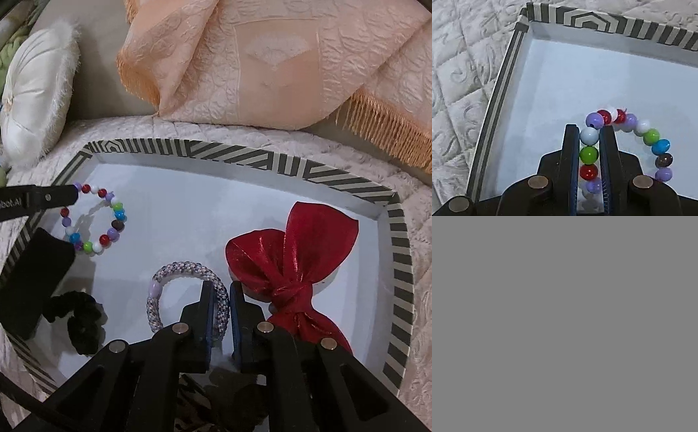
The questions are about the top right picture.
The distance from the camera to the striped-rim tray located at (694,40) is 15.3 centimetres.
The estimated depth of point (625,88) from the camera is 17.0 centimetres.
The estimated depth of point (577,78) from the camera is 17.2 centimetres.
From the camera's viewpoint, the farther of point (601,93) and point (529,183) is point (601,93).
